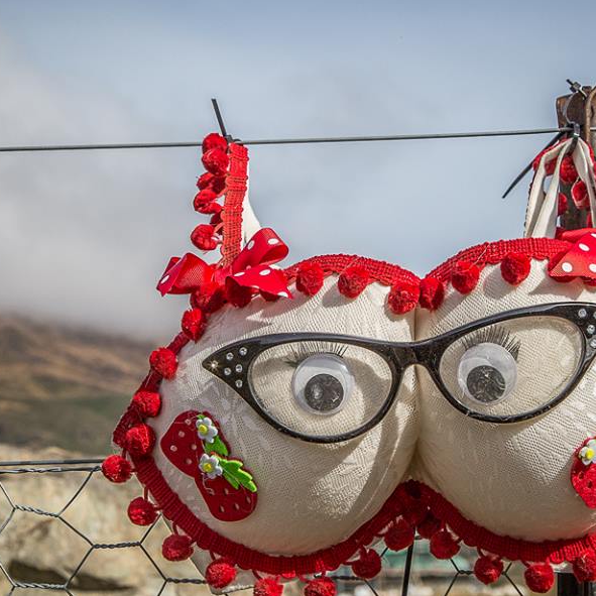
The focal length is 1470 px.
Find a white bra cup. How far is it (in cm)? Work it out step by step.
Pixel: (550, 440)
Opposite edges: (509, 534), (576, 280)
Size in the image = sqrt((576 - 509)^2 + (534 - 280)^2) = 263 px
True size: about 8.6 cm
Distance = focal length * true size / size in the image = 1470 * 8.6 / 263 = 48.1 cm
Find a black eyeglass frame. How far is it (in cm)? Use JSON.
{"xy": [416, 356], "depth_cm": 47.2}
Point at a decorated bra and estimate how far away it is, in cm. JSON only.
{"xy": [420, 396], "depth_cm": 48.1}
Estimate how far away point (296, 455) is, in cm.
47.6
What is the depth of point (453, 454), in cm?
47.8
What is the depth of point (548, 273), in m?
0.481
